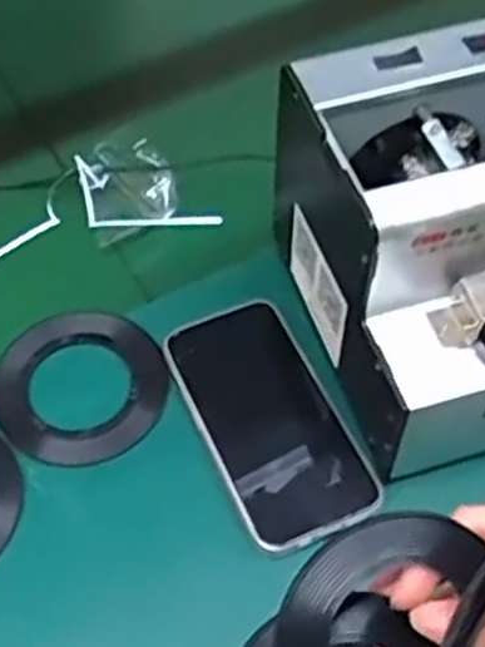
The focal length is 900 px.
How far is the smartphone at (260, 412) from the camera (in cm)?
49.8
